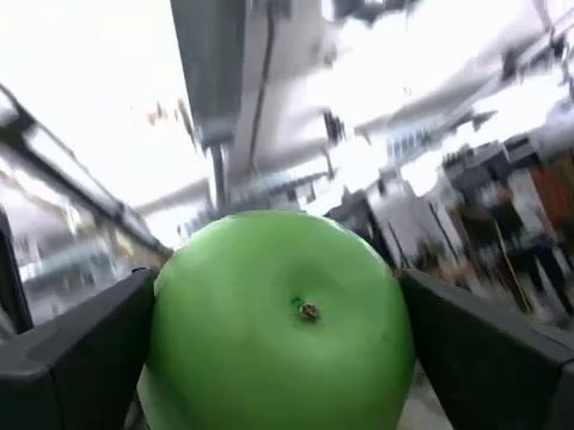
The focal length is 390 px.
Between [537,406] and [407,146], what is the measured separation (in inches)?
197.87

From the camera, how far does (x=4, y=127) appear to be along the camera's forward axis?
3.946 feet

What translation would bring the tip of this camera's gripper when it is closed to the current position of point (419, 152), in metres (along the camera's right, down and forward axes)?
(1.571, -0.773, 4.718)

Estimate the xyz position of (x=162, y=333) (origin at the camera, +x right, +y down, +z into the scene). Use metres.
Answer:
(-0.029, 0.027, 0.086)

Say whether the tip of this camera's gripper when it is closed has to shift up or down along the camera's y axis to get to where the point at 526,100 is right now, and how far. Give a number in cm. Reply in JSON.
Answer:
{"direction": "up", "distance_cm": 117.0}

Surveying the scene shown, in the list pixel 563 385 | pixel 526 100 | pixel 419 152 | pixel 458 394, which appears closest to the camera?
pixel 563 385

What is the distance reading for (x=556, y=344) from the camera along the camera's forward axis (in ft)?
0.225

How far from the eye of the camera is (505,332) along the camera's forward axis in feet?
0.240

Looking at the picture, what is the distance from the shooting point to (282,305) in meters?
0.084

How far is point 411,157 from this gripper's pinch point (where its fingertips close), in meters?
5.037

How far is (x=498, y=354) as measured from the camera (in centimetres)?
7.5

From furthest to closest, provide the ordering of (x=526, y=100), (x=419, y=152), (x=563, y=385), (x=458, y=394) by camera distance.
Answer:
(x=419, y=152), (x=526, y=100), (x=458, y=394), (x=563, y=385)

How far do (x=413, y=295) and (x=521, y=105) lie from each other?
483.1cm

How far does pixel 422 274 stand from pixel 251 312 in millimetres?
48

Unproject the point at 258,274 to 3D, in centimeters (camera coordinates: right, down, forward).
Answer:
(-0.6, 1.3, 8.6)

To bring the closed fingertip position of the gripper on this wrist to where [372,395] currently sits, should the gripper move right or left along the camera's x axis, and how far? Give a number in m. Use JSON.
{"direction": "right", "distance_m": 0.020}

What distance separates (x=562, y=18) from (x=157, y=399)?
183.62 inches

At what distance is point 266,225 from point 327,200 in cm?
492.2

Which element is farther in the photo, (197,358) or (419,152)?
(419,152)

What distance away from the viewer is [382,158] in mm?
4885

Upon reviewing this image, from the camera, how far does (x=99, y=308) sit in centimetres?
7.4

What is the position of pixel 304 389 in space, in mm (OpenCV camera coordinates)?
(3, 35, 78)

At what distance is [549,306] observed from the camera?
4.049 metres

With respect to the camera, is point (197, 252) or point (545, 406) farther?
point (197, 252)

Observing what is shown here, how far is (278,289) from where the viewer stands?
85mm

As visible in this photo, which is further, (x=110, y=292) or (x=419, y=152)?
(x=419, y=152)
